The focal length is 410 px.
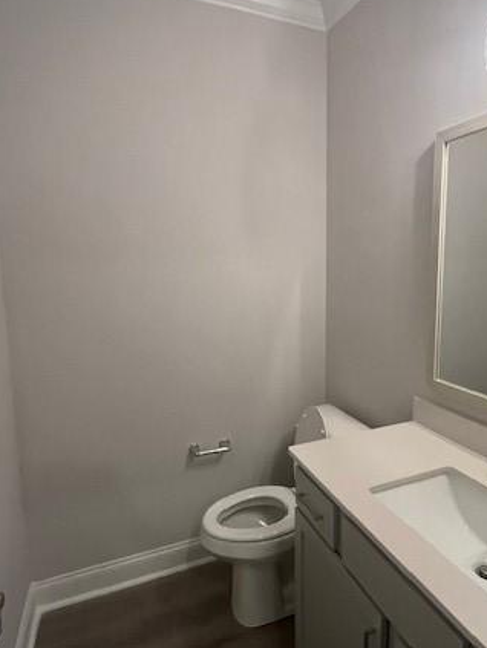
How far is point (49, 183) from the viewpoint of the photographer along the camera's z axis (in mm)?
1675

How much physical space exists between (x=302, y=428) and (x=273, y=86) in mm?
1606

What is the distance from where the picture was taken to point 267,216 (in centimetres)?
195

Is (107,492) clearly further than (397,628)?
Yes

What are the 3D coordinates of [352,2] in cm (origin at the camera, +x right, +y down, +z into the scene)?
(48, -138, 170)

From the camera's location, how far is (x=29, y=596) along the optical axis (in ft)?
5.96

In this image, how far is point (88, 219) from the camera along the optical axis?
68.3 inches

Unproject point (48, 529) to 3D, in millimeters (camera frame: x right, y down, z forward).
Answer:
(-825, 881, 1866)

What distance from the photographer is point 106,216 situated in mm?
1755

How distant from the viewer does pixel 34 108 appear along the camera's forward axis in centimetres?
163

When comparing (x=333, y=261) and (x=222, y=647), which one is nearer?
(x=222, y=647)

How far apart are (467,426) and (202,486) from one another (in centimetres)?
130

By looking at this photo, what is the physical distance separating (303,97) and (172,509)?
2084 mm

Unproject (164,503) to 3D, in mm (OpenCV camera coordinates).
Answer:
(-364, 854, 2008)

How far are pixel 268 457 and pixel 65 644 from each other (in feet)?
3.61

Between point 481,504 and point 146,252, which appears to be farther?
point 146,252

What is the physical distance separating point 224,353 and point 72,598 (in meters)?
1.27

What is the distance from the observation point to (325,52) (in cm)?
194

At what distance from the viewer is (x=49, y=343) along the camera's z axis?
1.76m

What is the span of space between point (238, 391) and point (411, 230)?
1.10m

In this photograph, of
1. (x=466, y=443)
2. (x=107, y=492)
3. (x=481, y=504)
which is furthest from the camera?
(x=107, y=492)

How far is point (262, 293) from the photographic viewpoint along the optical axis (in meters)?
2.01

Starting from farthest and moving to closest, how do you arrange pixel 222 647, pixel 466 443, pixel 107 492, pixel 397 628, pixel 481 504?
pixel 107 492 > pixel 222 647 > pixel 466 443 > pixel 481 504 > pixel 397 628
